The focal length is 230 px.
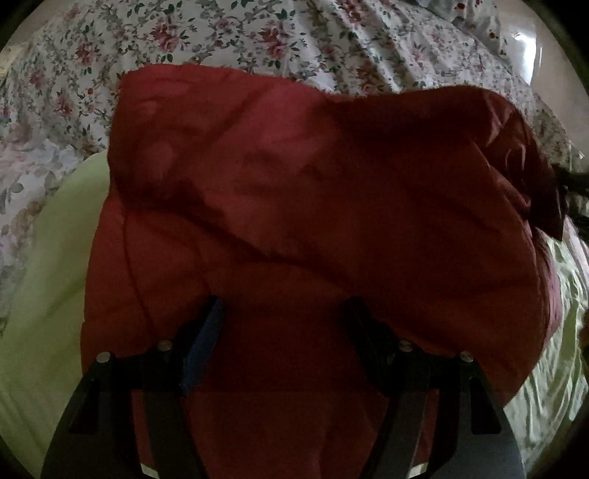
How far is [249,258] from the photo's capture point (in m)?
0.126

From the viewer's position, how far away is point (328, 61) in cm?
24.1

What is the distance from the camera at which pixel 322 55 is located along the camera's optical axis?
23.3 centimetres

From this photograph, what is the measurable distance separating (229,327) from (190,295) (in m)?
0.027

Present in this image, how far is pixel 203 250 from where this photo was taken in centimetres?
12.6

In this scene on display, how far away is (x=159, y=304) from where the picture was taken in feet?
0.349

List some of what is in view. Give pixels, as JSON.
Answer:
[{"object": "floral duvet", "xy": [258, 37]}, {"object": "red puffy jacket", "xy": [294, 206]}]

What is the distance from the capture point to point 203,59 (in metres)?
0.215

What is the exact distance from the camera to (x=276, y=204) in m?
0.132

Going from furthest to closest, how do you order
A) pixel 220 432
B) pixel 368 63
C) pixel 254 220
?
pixel 368 63, pixel 254 220, pixel 220 432

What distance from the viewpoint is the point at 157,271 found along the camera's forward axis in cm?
11.7

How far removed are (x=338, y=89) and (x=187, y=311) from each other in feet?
1.116

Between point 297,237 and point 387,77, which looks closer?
point 297,237

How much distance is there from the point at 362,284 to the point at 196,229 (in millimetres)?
100

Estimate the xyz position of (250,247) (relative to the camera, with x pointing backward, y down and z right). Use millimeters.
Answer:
(-127, 3, -19)

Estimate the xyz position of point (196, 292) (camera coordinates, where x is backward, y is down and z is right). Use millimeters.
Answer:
(-114, 27, -47)

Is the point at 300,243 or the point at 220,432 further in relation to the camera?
the point at 300,243

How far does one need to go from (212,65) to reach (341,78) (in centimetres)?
18.3
